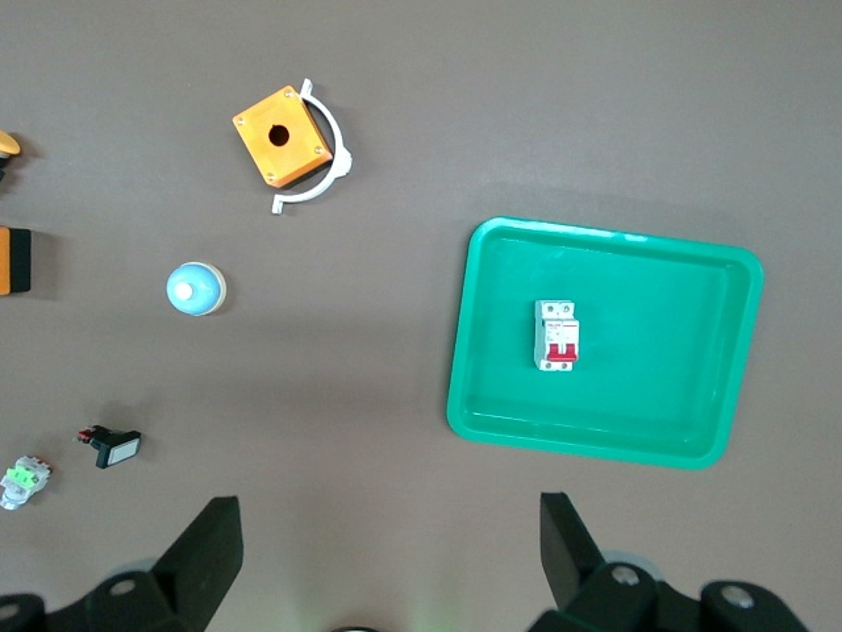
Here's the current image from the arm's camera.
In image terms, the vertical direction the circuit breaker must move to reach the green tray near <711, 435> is down.
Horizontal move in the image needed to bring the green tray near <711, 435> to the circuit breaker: left.
